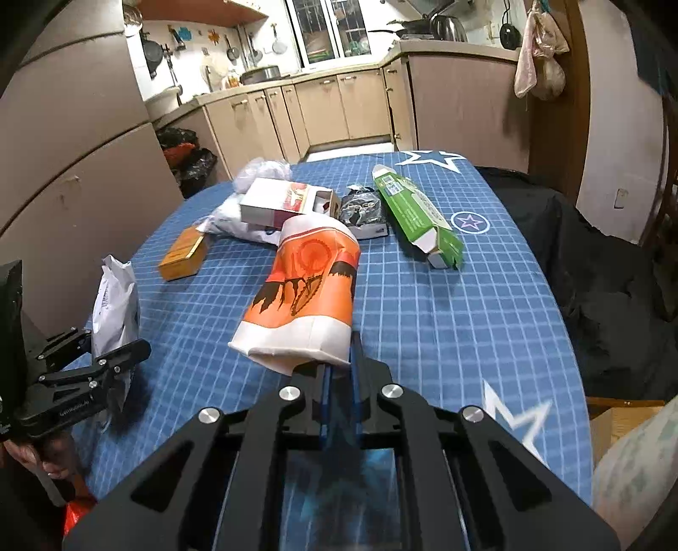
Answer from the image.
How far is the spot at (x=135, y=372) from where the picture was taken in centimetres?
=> Approx. 18.0 cm
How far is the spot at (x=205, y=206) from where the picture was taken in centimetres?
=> Approx. 43.3 cm
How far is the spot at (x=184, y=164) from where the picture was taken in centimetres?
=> Approx. 86.2 cm
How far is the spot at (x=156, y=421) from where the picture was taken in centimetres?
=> Approx. 14.2 cm
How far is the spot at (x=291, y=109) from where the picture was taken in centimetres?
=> Approx. 180.8 cm
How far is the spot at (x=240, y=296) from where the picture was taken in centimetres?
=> Approx. 22.5 cm
